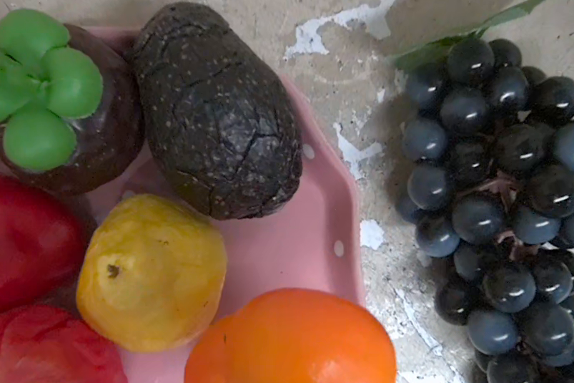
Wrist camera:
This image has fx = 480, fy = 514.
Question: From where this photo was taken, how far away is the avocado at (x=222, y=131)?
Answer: Its depth is about 16.0 cm.

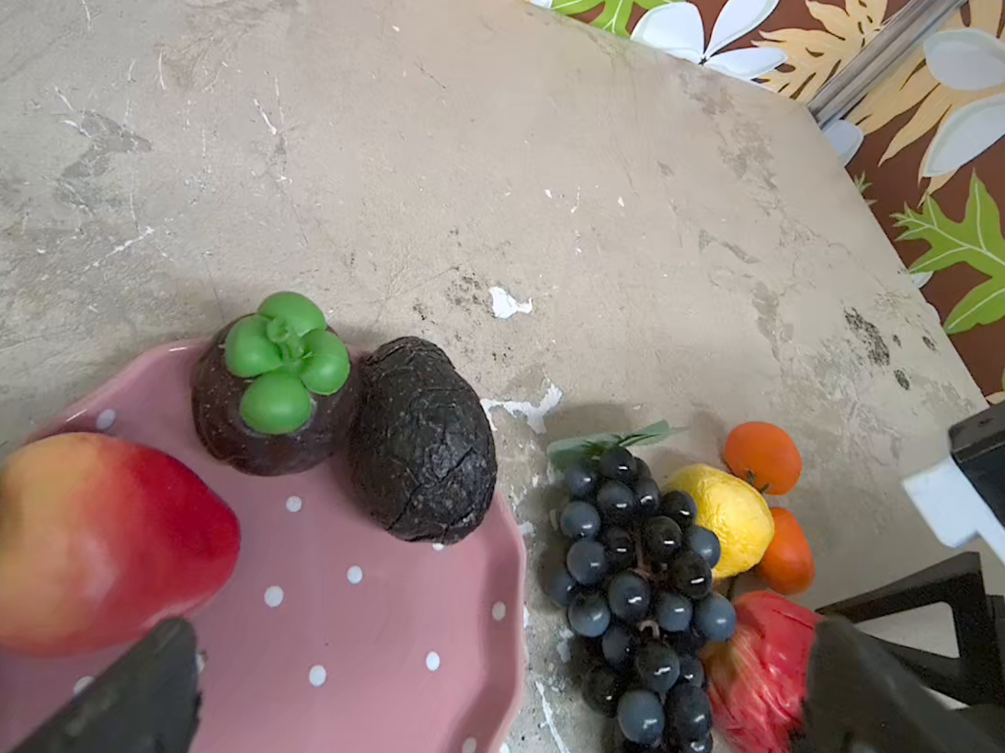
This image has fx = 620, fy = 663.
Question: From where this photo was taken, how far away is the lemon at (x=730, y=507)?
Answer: Its depth is about 30.8 cm.

